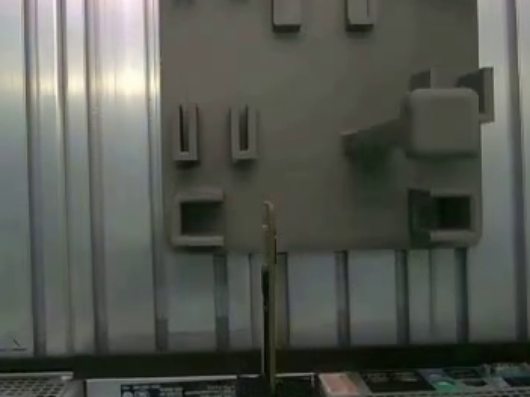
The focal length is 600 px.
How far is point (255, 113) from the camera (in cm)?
38.6
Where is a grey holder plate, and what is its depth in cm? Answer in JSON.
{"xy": [325, 92], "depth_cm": 38.7}
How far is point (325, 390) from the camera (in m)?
0.344
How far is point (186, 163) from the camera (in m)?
0.385
